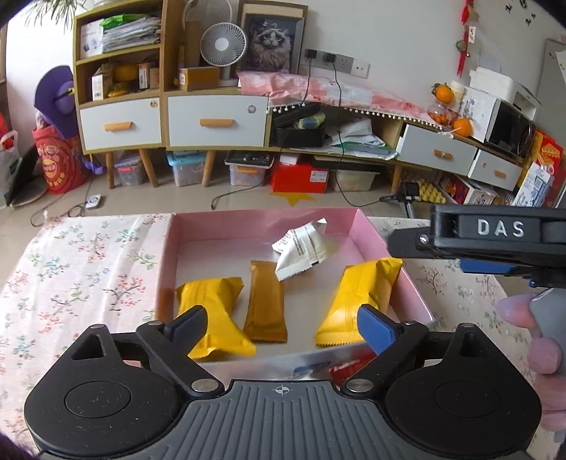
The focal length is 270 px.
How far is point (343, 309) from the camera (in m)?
0.236
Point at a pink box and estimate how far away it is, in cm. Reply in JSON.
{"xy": [350, 221], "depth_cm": 37.0}
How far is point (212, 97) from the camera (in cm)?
79.4
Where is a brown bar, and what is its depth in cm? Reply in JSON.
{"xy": [266, 301], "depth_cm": 26.0}
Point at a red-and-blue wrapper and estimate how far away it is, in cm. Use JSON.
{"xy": [349, 368], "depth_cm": 19.1}
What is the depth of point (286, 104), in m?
0.849
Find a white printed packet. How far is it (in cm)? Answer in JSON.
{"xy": [304, 249], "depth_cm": 28.2}
